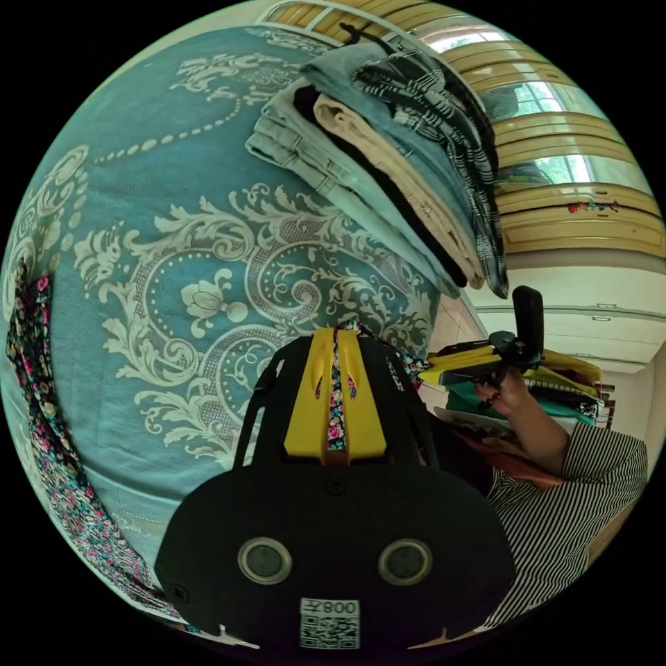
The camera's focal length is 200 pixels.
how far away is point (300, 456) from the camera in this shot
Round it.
It's about 6 cm away.
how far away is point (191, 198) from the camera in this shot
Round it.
It's about 15 cm away.
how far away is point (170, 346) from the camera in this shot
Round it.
It's about 16 cm away.
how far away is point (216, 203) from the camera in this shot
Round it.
It's about 16 cm away.
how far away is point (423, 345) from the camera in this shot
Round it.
It's about 36 cm away.
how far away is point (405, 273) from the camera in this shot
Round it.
It's about 32 cm away.
